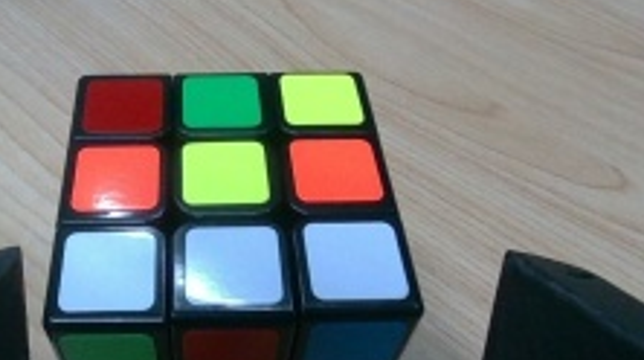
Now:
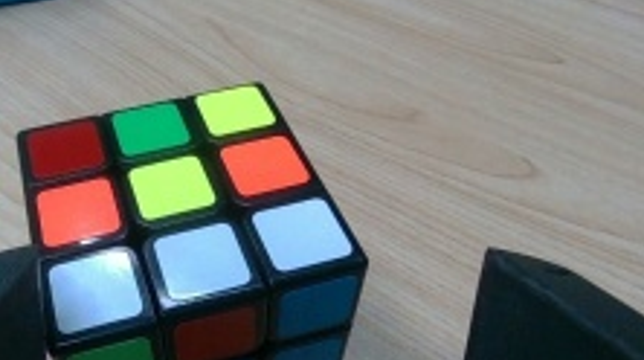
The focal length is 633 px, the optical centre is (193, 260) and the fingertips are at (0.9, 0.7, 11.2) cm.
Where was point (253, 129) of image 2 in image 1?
[336, 125]
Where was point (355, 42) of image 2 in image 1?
[429, 21]
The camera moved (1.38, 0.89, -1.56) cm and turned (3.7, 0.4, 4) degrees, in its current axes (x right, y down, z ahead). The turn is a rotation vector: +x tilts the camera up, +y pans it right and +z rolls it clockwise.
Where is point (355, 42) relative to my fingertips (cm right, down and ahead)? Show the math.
Same point in image 1: (429, 21)
Lens distortion: small
Without the rotation = (429, 21) rotated by (-3.7, -0.4, -4) degrees = (403, 52)
Disparity in x = 403 - 355 = 48 px
Pixels from centre = 403 - 193 = 210 px
Depth = (focal length * move right - pixels from centre * move ahead) / disparity = (633 * 1.38 - 210 * (-1.56)) / 48 = (873.54 - (-327.6)) / 48 = 1201.14 / 48 = 25.0 cm
Right of the camera = (x - centre x) * depth / focal length = (355 - 193) * 25.0 / 633 = 6.4 cm
Down from the camera = (y - centre y) * depth / focal length = (42 - 260) * 25.0 / 633 = -8.6 cm
From the fingertips = (right, down, depth) - fingertips = (6.4, -8.6, 25.0) - (0.9, 0.7, 11.2) = (5.5, -9.3, 13.8) cm
Between the fingers? no
